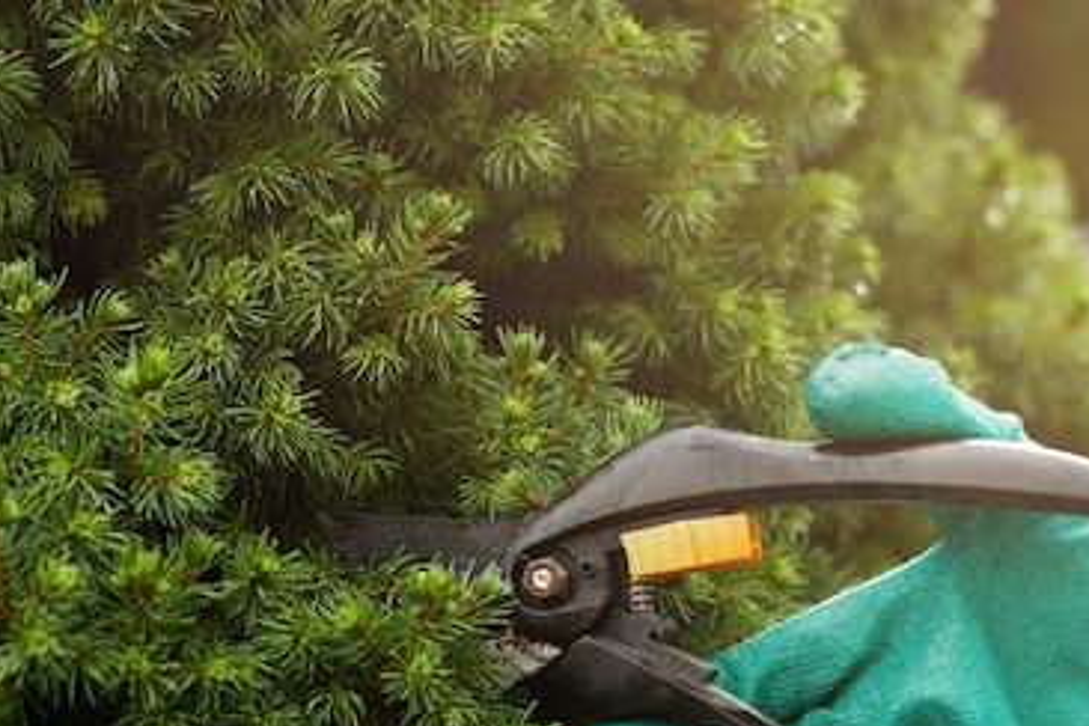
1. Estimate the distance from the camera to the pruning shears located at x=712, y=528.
63.1 cm
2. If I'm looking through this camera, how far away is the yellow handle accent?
63.2 cm
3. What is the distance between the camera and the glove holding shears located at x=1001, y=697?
65.6 cm
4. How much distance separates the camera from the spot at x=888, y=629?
66.5 cm
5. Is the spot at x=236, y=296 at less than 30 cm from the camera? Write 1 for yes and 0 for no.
0
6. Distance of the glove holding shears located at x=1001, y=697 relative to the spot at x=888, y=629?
3.3 cm
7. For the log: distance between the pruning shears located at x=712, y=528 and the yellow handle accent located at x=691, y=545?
0.7 cm
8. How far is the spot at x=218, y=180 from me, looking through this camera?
67.0 cm
